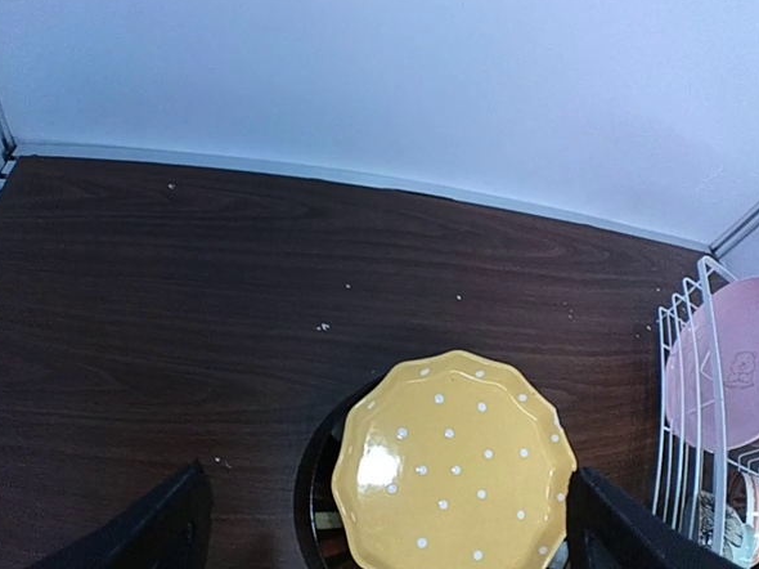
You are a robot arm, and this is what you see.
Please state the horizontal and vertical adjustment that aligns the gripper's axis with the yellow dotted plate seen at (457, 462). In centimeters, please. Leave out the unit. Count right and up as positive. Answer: +5.1, -16.3
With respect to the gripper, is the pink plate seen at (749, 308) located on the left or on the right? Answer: right
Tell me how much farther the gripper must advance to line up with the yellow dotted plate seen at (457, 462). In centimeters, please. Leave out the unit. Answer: 15.0
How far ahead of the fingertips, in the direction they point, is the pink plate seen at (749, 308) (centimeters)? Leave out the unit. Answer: 23.2
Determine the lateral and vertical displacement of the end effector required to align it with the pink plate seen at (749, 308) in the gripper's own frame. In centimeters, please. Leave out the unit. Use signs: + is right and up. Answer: +37.3, -8.5
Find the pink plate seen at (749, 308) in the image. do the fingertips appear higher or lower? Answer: lower
